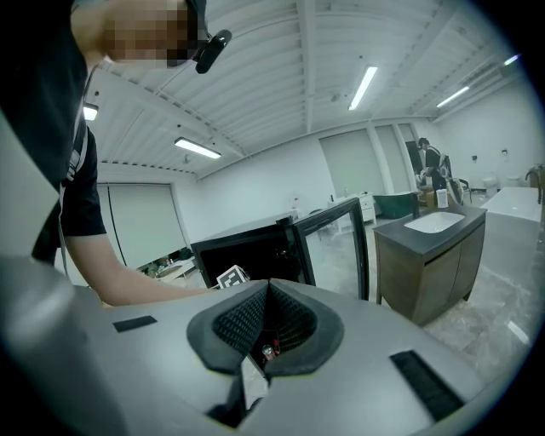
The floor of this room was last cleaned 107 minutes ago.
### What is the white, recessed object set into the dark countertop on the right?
It is a sink basin.

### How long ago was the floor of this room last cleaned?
107 minutes ago

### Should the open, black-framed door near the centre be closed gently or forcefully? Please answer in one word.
Gently

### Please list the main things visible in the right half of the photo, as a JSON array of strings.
["cabinet", "sink", "bathtub", "person", "ceiling lights"]

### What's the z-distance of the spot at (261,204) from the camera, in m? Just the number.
3.62

